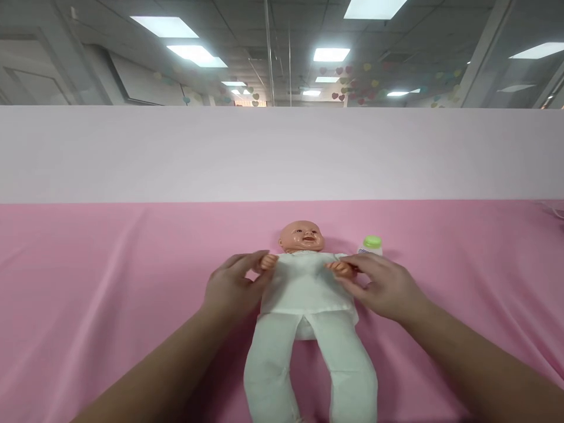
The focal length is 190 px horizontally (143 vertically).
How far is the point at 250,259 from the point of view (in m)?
0.320

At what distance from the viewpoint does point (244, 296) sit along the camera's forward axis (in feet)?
0.953

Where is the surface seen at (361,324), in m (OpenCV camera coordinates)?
(0.142, 0.268, 0.322)

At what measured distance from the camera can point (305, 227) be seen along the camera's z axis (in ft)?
1.518

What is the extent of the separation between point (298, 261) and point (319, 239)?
0.084 m

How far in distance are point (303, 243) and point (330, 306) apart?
6.50 inches

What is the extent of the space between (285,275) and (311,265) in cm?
5.8

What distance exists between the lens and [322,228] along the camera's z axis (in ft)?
2.175

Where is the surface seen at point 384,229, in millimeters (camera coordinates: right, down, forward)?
(373, 88, 646)

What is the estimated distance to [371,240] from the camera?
428 millimetres

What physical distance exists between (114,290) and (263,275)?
36.8 cm

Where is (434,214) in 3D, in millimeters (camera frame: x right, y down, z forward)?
(679, 15, 766)

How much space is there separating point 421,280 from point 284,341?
340mm

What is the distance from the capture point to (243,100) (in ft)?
19.425

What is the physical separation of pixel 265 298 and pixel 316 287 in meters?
0.097

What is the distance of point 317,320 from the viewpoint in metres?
0.276

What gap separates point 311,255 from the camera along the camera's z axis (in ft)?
1.361

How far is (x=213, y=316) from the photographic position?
268 millimetres
